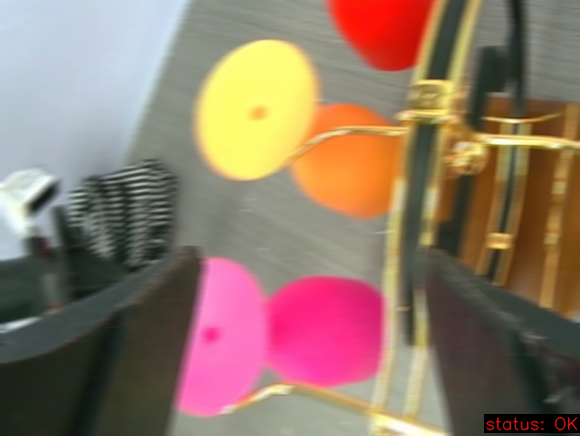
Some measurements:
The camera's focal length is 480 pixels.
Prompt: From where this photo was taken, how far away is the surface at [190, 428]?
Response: About 61.3 centimeters

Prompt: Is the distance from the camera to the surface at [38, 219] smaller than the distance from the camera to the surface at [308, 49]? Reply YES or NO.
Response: YES

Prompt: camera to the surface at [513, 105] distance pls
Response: About 39.6 centimeters

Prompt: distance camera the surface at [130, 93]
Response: About 76.4 centimeters

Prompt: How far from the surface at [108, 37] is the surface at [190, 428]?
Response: About 54.5 centimeters

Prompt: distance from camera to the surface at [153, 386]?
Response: About 11.2 centimeters

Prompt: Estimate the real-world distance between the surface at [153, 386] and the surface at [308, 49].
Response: About 52.5 centimeters

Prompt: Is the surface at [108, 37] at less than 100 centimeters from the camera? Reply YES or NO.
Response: YES

